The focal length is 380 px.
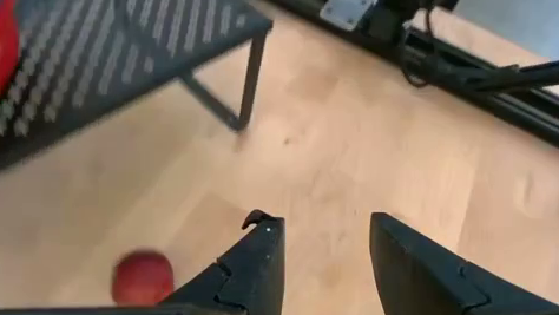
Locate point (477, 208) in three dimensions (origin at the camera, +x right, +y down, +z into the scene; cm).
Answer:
(21.0, 5.4, 39.8)

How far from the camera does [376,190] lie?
0.389 metres

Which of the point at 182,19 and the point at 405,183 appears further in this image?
the point at 405,183

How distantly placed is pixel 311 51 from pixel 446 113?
0.610 ft

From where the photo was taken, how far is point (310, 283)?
325 mm

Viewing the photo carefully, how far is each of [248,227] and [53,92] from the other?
18.8 centimetres

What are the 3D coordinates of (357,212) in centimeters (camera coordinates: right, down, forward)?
(7.7, 5.4, 37.1)

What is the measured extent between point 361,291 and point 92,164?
0.267 meters

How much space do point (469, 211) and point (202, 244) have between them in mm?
274

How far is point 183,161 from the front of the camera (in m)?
0.370

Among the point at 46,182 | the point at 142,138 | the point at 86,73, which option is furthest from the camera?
the point at 142,138

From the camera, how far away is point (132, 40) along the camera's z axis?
257mm

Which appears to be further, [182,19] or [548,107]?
[548,107]

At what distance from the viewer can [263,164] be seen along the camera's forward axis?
0.383m

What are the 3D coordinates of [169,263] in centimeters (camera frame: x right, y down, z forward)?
(-8.2, 7.9, 28.5)

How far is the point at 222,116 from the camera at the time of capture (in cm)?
40.4

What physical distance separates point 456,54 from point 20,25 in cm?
48.2

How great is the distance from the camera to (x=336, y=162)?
1.313 feet

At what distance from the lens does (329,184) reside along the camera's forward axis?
1.257 ft

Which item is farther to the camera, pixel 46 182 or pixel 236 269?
pixel 46 182

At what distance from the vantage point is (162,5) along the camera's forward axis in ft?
0.923

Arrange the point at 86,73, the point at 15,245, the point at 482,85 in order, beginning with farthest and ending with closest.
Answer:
the point at 482,85, the point at 15,245, the point at 86,73

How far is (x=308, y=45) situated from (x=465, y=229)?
11.34 inches
